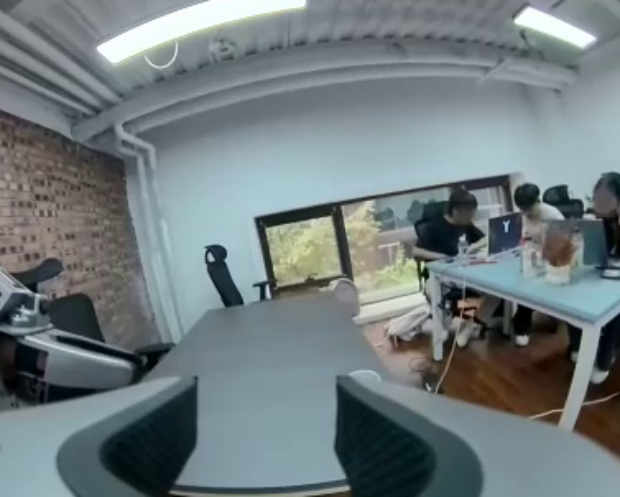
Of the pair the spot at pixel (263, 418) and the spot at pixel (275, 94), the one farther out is the spot at pixel (275, 94).
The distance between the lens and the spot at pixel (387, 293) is 2.93 m.
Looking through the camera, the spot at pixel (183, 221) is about 2.38 m away.
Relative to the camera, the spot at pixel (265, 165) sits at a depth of 2.46 m.
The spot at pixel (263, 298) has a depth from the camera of 2.26 m.
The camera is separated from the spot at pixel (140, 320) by 2.13 m.
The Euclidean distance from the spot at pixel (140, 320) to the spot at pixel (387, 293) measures 2.78 m.
